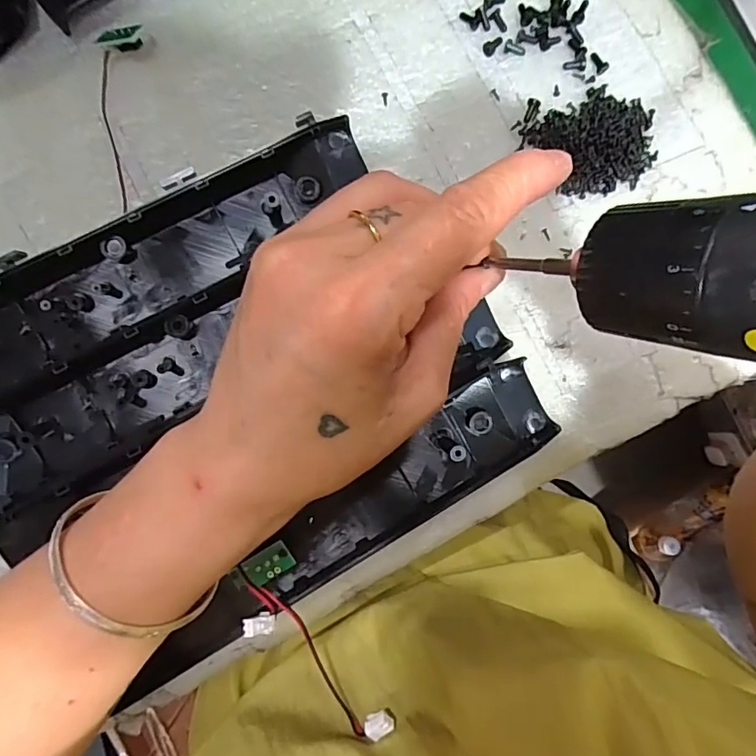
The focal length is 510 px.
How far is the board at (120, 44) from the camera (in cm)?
26.9
